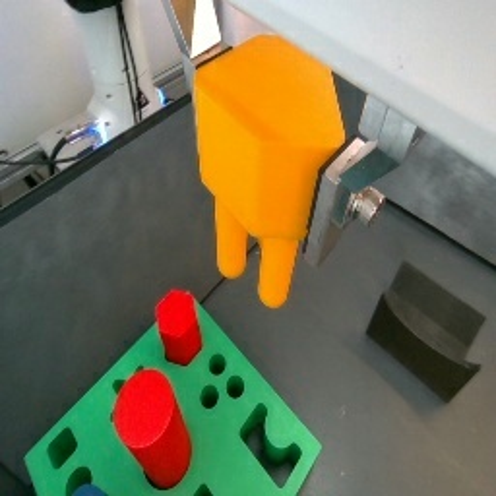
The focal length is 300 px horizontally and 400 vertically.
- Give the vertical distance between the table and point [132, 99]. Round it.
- 0.13 metres
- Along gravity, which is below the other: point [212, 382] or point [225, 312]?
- point [225, 312]
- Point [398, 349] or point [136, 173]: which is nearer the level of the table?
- point [398, 349]
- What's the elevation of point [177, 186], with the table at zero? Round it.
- 0.11 metres
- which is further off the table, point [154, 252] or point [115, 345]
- point [154, 252]
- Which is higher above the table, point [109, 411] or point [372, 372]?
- point [109, 411]
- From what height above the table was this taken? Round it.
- 0.40 metres
